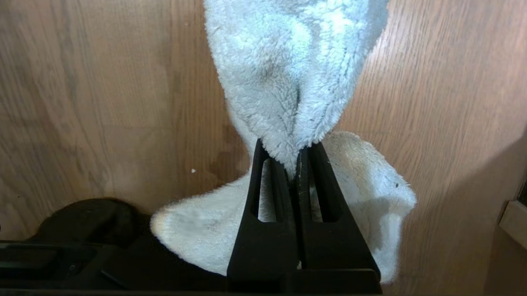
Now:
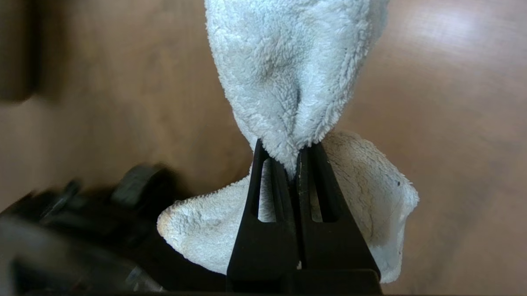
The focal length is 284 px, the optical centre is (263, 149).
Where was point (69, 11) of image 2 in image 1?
out of view
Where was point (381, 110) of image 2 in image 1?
[185, 72]
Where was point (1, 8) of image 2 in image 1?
out of view
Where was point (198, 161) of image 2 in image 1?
[38, 167]
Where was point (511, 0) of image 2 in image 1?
out of view
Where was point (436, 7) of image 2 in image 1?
out of view
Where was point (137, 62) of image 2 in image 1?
out of view
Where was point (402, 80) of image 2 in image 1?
[191, 39]
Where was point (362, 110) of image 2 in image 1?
[169, 75]
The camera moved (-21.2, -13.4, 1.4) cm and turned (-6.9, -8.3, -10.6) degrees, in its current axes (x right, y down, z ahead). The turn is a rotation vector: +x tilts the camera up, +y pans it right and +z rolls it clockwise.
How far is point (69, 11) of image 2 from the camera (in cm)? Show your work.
Same point in image 1: out of view, so can't triangulate
Depth by eye ≈ 50.5 cm
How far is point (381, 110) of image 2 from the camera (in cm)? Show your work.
Same point in image 1: (185, 72)
Lens distortion: small
Corrected for the turn = (185, 72) rotated by (6.9, 8.3, 10.6) degrees = (244, 27)
Parallax in x = 244 - 381 = -137 px
Pixels from centre = 244 - 263 = -19 px
Depth = (focal length * move right - pixels from centre * move ahead) / parallax = (284 * (-21.2) - (-19) * 1.4) / (-137) = (-6020.8 - (-26.6)) / (-137) = -5994.2 / (-137) = 43.8 cm
